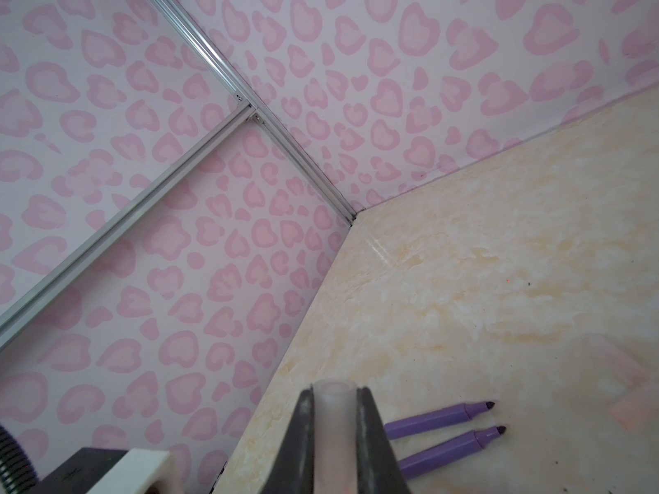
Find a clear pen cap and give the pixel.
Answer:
[333,411]

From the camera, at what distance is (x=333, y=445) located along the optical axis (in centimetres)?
6.9

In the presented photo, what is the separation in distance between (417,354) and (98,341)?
1.761 feet

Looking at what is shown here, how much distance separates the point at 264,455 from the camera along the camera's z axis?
43.6 cm

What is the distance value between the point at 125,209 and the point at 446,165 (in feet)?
2.12

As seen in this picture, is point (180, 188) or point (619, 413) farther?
point (180, 188)

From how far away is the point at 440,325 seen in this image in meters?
0.36

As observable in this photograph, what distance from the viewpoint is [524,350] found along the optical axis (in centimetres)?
27.1

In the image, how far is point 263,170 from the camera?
2.410 feet

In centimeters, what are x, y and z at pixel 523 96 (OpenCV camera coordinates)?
(32.6, -23.7, 46.1)

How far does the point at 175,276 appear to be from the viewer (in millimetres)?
576

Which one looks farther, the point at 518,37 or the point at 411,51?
the point at 411,51

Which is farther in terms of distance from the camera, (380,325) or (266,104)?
(266,104)

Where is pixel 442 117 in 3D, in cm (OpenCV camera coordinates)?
(22.5, -24.0, 54.6)

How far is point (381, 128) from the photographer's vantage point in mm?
623

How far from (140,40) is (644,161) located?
2.895 ft

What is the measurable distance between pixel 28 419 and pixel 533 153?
87.9cm

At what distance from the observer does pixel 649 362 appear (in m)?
0.20
